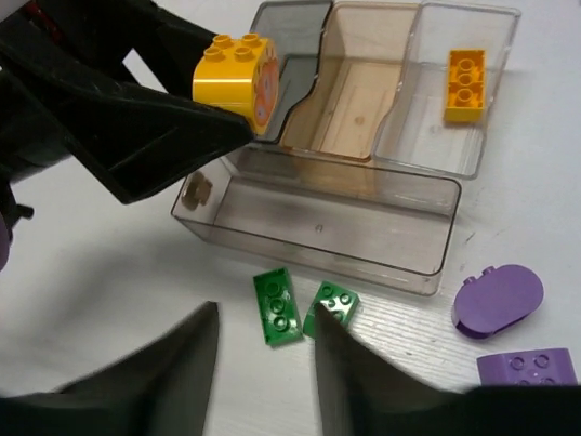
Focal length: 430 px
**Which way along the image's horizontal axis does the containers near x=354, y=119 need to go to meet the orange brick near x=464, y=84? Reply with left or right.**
right

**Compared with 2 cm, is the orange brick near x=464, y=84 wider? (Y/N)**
Y

